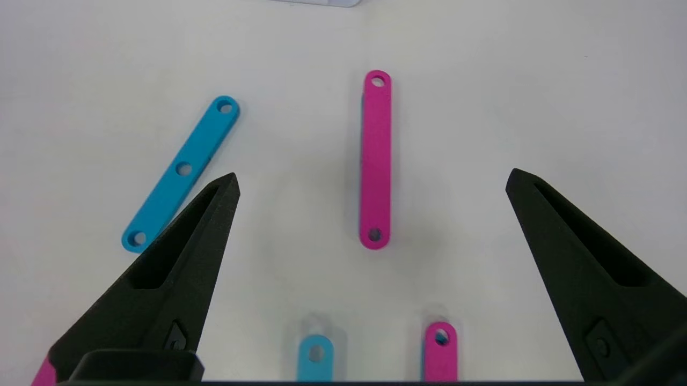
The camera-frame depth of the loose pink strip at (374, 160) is 23 cm.
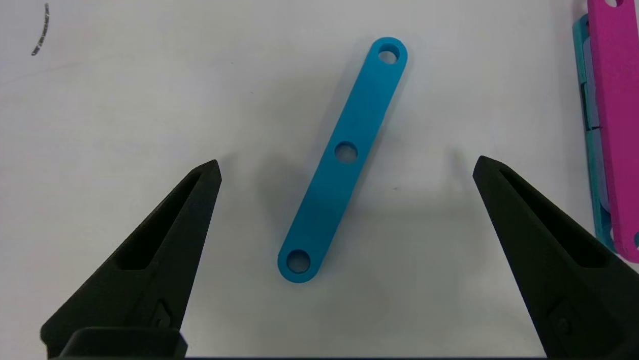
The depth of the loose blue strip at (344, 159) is 15 cm.
